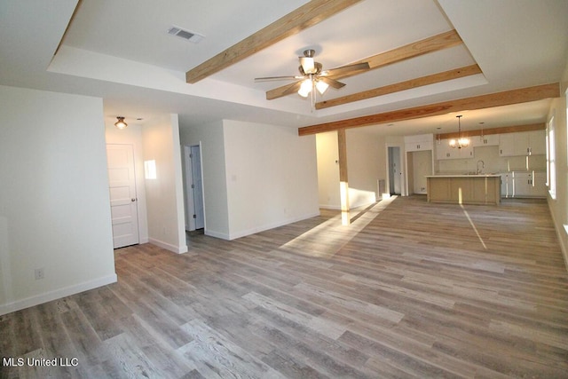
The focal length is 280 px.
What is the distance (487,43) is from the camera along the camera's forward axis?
2676mm

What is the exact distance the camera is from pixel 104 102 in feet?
12.6

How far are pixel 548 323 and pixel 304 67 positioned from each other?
10.6 feet

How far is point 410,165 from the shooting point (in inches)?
464

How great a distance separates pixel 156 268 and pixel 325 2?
13.2 feet

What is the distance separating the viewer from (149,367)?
204cm

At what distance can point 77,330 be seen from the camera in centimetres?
261

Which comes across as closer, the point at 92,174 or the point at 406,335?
the point at 406,335

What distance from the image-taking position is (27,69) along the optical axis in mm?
2613

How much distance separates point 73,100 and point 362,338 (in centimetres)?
412

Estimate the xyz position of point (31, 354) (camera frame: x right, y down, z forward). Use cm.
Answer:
(-207, 135, 229)

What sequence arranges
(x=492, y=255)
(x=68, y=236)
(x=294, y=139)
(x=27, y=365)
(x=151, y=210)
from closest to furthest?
(x=27, y=365) < (x=68, y=236) < (x=492, y=255) < (x=151, y=210) < (x=294, y=139)

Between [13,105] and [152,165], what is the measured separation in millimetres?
2480

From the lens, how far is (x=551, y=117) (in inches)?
213

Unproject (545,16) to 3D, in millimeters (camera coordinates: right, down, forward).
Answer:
(2052, -1359, 2193)

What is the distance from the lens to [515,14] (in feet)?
7.07

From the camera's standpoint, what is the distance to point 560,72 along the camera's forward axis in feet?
11.8

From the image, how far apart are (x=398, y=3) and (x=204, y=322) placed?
3286 millimetres

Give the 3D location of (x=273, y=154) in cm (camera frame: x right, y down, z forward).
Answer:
(-24, -82, 666)

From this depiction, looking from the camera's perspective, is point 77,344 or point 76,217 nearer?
point 77,344

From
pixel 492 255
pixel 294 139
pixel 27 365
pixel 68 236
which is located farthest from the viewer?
pixel 294 139

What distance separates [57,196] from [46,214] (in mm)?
227

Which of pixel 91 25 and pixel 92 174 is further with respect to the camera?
pixel 92 174
